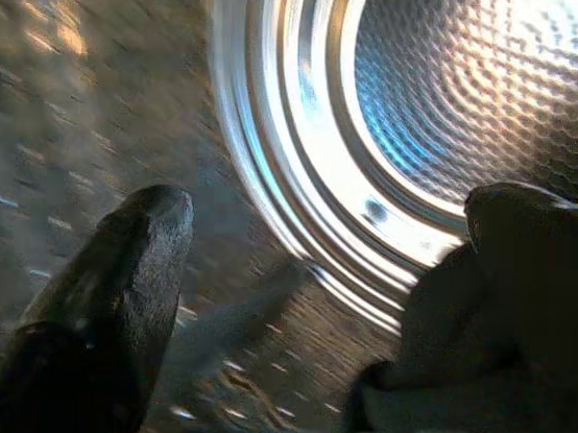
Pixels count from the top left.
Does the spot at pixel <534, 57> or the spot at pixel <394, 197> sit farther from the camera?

spot at pixel <394, 197>

